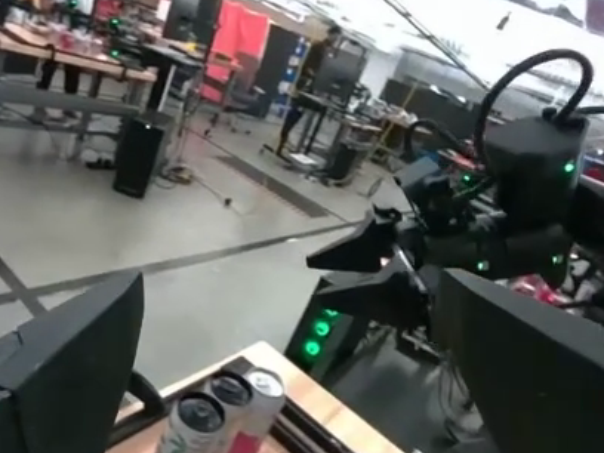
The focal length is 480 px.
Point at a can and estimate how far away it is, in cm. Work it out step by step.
Location: (187, 444)
Edges: (166, 428), (215, 447)
Apparent size = sqrt((215 - 166)^2 + (447 - 428)^2) = 53 px
Actual size ≈ 5.5 cm
Distance from the camera = focal length * actual size / apparent size = 480 * 5.5 / 53 = 49.8 cm
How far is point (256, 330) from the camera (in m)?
2.58
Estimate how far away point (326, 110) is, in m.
5.84
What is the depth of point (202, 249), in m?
3.25
